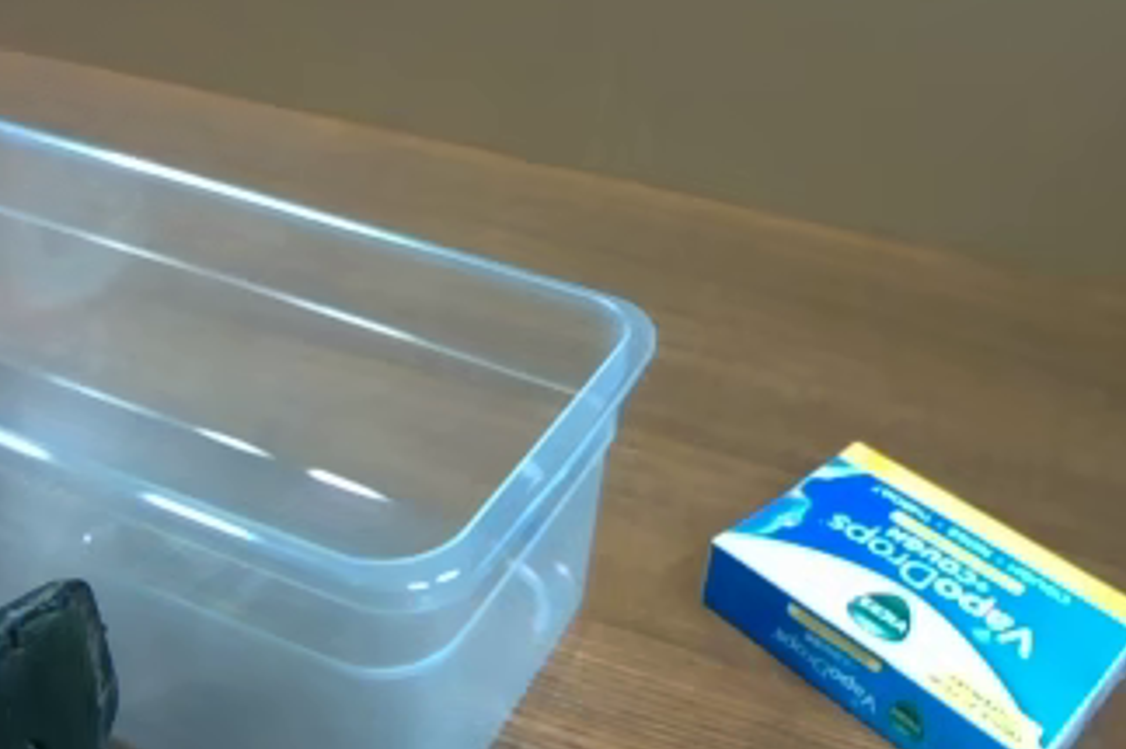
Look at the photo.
<question>What is the depth value of the container located at (256, 412), in centimetres? Digits only.</question>
<answer>39.6</answer>
<question>Do you know how wide the blue box located at (939, 621) is, in centimetres? Digits only.</question>
<answer>10.9</answer>
<question>Estimate how far the container located at (256, 412) lies from the blue box located at (939, 621) in the physical scene. (in centimetres) Digits only.</question>
<answer>23.9</answer>
